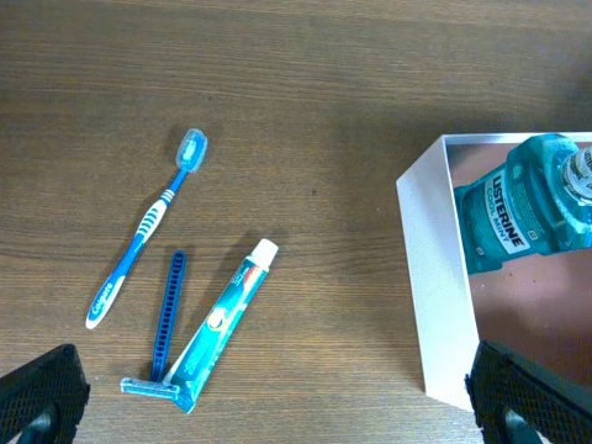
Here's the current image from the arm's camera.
Q1. What left-right and up-down translation of the end effector aligns it with the toothpaste tube, leaving depth alone? In millimeters, please. Tell me briefly.
A1. Shift 70 mm left and 167 mm down.

Q2. I need to know whether the mouthwash bottle is less than 400 mm from the hand's fingertips. Answer yes or no.
A2. Yes

Q3. Measure the sideways offset of the toothbrush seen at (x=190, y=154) from the jaws. In millimeters, please. Tell me briefly.
A3. Close to 78 mm left.

Q4. Advance the TCP 100 mm along its approach direction: would it remain short of the toothpaste tube? Answer yes or no.
A4. Yes

Q5. What is the depth gap between the gripper fingertips and the toothbrush, along the approach direction only? In millimeters, please. Tell me briefly.
A5. It's 267 mm.

